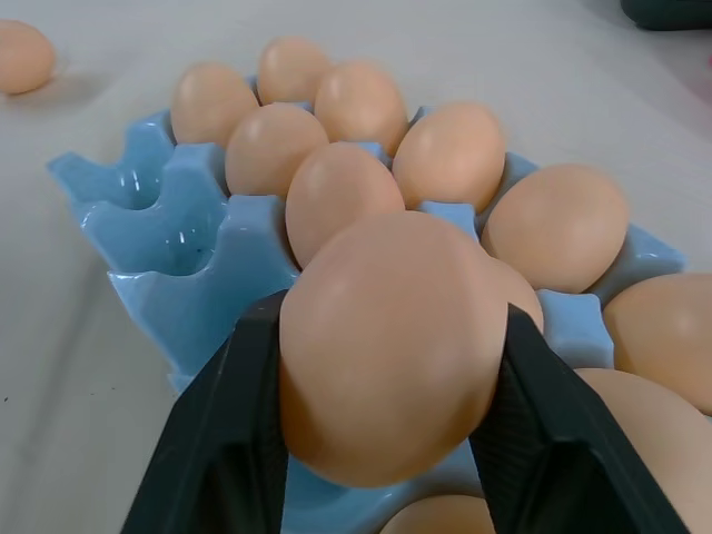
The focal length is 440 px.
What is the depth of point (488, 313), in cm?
6.8
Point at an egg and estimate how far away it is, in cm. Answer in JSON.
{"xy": [557, 227], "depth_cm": 13.3}
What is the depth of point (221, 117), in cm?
19.5
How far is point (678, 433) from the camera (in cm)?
9.0
